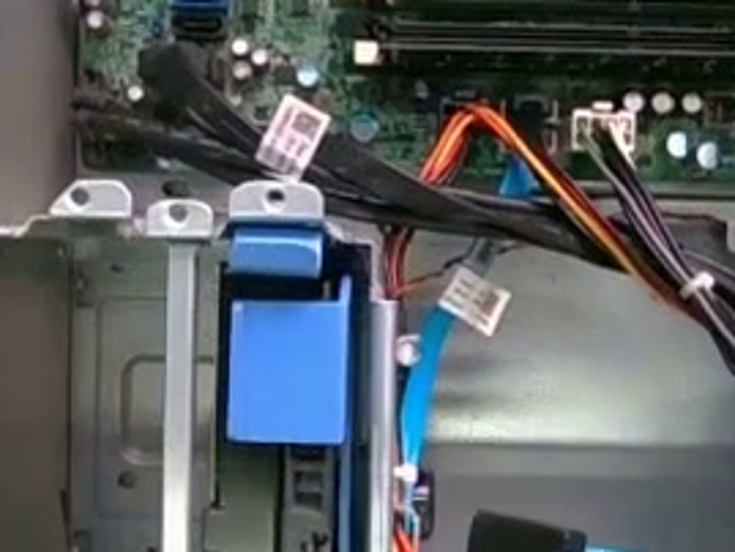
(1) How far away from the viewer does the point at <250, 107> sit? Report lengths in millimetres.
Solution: 339
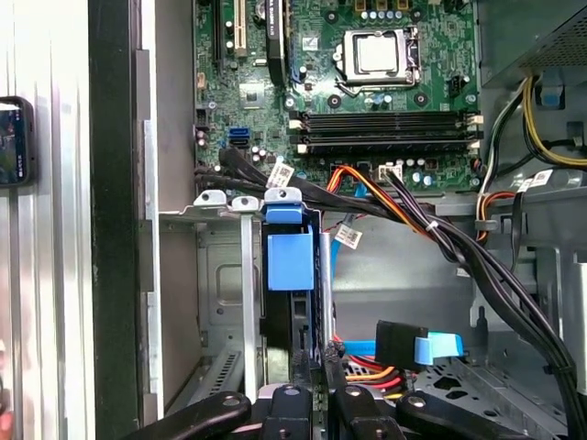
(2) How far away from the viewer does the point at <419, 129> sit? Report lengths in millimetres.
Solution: 305
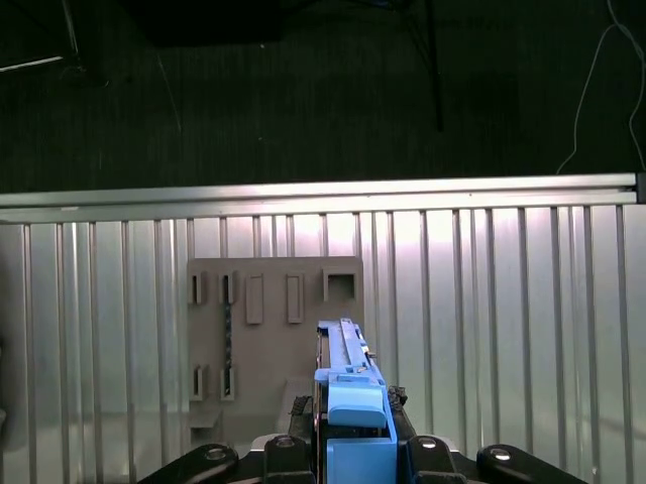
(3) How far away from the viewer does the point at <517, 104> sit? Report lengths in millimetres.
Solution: 1302
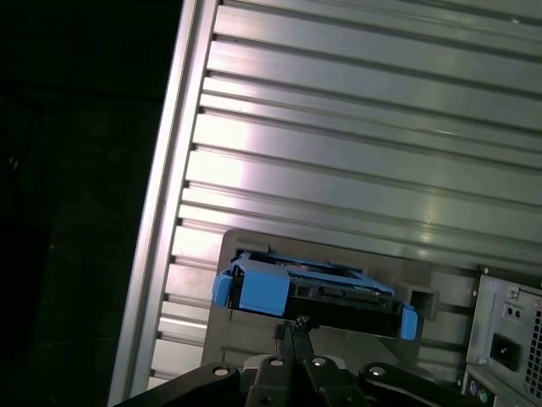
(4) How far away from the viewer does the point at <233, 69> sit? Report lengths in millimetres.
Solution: 352
